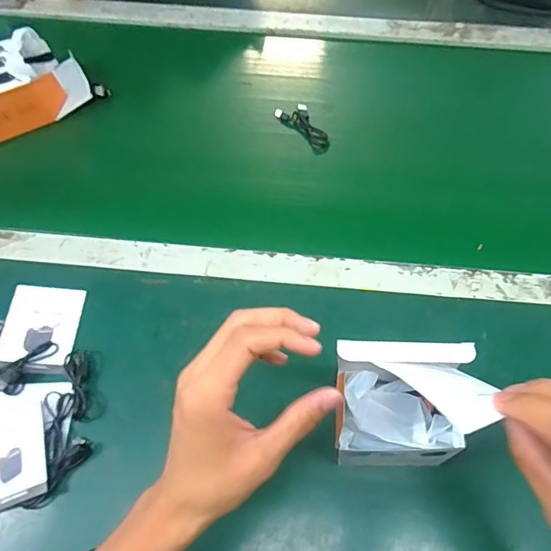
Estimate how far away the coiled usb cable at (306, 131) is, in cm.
64.6
